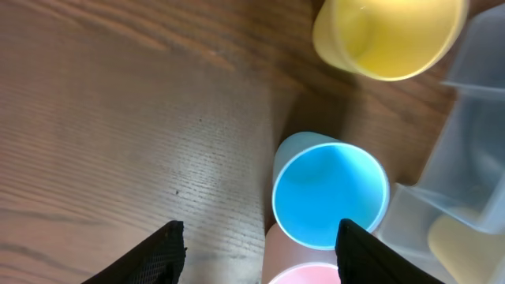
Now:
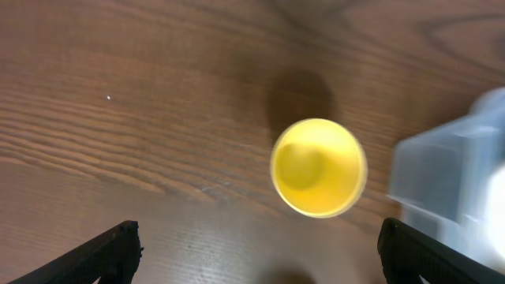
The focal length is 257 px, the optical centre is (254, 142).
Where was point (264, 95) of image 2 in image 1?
out of view
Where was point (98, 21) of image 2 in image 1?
out of view
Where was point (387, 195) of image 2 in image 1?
[443, 82]
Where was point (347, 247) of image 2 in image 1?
[381, 137]
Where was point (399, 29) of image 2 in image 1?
out of view
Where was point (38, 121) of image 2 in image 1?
out of view
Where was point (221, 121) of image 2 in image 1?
out of view
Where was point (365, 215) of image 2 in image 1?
[410, 103]
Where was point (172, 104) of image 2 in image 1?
out of view
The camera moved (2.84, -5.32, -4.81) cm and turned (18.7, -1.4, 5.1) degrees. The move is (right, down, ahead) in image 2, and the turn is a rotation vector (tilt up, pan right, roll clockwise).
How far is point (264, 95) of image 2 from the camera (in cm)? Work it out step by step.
In image 1: out of view, so can't triangulate
Depth ≈ 29.9 cm
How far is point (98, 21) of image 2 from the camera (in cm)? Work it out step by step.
In image 1: out of view, so can't triangulate
Depth ≈ 30.6 cm
